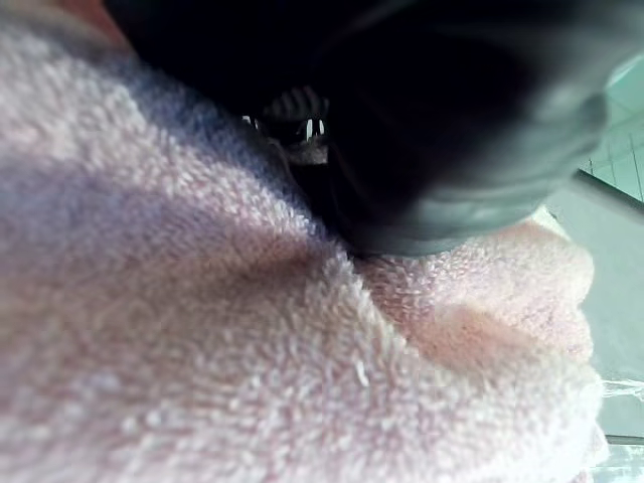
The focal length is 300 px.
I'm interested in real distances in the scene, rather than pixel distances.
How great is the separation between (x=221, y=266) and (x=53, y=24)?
0.062 m

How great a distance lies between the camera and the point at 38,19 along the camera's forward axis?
62 millimetres

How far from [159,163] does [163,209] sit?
0.035 feet

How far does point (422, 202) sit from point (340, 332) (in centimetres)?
3.6

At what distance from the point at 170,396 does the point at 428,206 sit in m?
0.065

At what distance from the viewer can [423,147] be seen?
0.215 feet

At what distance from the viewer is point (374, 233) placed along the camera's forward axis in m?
0.076

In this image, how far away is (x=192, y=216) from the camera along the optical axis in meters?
0.067

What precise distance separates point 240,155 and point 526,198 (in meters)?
0.070

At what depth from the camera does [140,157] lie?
65mm

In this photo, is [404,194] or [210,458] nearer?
[210,458]

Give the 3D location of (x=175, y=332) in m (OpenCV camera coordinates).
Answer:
(-0.028, 0.015, 0.055)

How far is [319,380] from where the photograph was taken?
0.203 ft

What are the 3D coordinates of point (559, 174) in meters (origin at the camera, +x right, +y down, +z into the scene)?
(0.052, -0.017, 0.069)

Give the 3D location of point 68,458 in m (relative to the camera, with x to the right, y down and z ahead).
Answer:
(-0.036, 0.029, 0.042)

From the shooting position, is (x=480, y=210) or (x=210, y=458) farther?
(x=480, y=210)

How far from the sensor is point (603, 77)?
0.051 m

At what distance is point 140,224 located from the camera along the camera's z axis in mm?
62

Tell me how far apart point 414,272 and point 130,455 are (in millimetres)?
66

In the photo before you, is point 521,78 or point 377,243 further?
point 377,243

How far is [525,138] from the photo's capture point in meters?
0.059
